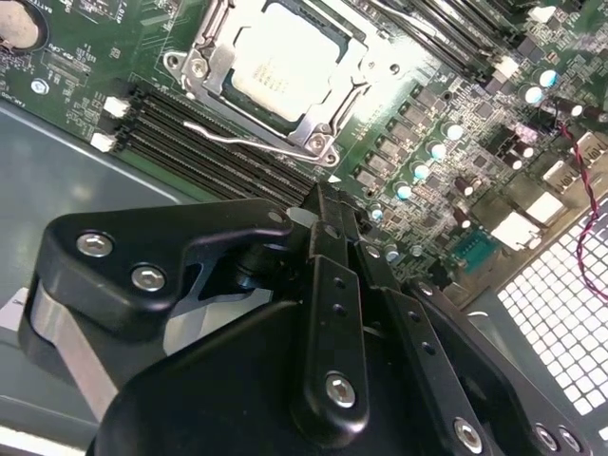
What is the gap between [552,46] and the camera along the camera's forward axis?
18.4 centimetres

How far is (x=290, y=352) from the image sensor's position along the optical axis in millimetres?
74

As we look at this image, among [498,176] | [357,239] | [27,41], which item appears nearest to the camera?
[357,239]

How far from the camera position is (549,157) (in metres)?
0.203

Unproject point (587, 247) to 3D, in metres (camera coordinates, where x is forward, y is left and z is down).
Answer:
(0.181, -0.139, 0.010)

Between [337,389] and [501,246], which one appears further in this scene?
[501,246]

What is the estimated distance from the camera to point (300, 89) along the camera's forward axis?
0.186 meters

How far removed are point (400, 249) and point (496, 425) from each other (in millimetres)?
163

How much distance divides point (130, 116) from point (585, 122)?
0.235m

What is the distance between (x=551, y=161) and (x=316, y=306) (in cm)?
18.6

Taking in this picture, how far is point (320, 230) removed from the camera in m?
0.119

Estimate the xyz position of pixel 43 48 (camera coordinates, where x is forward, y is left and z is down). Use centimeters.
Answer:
(18.0, 12.5, -8.6)

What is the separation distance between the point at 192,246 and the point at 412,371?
0.176 feet

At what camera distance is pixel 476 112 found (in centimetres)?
20.0

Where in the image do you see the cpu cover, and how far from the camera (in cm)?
[211,59], 17.8 cm

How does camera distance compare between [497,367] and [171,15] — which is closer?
[497,367]

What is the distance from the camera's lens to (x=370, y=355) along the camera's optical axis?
0.083 metres

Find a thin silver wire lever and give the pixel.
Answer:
(235, 142)

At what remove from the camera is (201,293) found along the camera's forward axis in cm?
10.0
